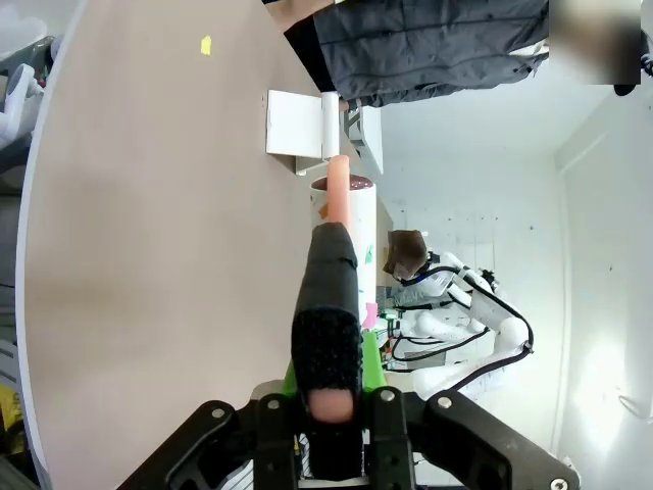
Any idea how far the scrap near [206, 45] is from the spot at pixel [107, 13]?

About 6.1 inches

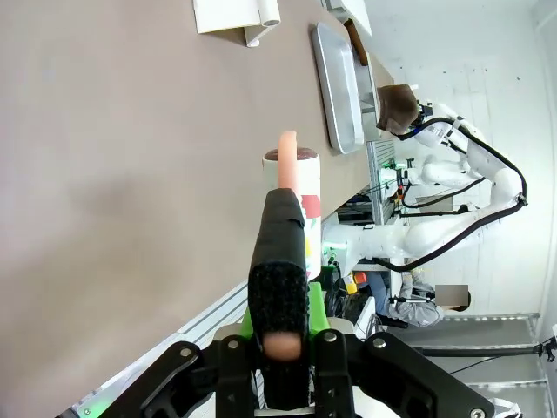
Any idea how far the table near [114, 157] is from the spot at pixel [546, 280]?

About 179.1 inches

